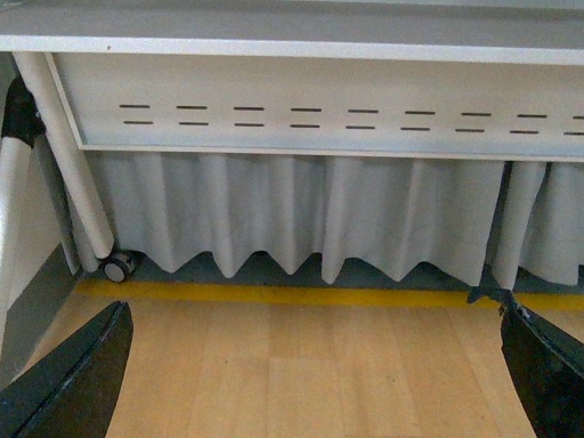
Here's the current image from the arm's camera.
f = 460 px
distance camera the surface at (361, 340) ~33 inches
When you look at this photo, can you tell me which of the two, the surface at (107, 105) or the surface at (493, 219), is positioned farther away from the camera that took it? The surface at (493, 219)
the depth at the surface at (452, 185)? ~34 inches
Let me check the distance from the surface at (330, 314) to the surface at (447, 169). ~14 inches
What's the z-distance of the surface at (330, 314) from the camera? ~34 inches
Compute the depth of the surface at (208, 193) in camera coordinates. ~33 inches
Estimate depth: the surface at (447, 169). ~33 inches
